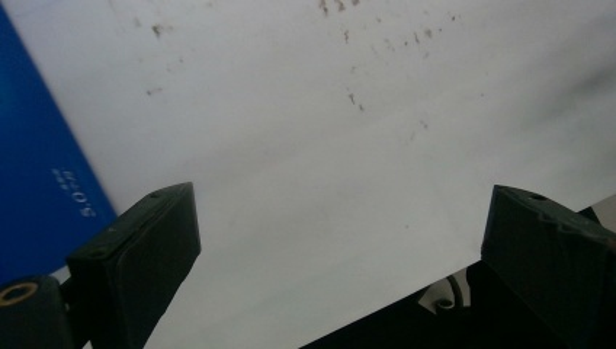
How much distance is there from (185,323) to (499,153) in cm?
28.0

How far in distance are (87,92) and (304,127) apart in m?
0.15

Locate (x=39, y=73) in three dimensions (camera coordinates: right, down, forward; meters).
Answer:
(-0.175, -0.066, 0.204)

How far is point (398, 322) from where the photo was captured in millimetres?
388

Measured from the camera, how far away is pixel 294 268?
24.4 centimetres

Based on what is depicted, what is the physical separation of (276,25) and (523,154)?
0.723 ft

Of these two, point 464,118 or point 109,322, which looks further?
point 464,118

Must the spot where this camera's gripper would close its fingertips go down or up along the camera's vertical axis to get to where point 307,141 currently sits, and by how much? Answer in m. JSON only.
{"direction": "up", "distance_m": 0.031}

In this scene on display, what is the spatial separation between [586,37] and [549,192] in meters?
0.13

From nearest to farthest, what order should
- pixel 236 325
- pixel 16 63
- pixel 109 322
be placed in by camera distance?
pixel 109 322
pixel 16 63
pixel 236 325

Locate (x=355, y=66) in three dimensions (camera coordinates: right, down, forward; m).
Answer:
(0.036, -0.079, 0.230)

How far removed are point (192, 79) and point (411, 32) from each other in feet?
0.53

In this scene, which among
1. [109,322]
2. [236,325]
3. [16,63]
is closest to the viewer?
[109,322]

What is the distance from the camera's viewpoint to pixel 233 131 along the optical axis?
0.741ft

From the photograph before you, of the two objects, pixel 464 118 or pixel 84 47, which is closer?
pixel 84 47

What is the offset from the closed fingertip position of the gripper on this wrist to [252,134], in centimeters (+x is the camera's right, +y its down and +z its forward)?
(-5.0, -3.5, 11.5)

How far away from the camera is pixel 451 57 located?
0.782ft

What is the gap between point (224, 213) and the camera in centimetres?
23.2

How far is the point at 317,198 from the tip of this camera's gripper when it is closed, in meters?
0.13

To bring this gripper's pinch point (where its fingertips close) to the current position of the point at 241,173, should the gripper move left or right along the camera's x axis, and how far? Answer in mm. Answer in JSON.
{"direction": "left", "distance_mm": 58}

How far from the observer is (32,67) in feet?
0.66

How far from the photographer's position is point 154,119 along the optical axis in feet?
0.72

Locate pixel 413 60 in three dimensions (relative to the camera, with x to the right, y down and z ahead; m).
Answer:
(0.080, -0.085, 0.235)

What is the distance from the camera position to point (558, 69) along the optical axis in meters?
0.25

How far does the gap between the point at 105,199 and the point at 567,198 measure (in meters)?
0.36

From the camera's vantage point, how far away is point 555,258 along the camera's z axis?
0.224 ft
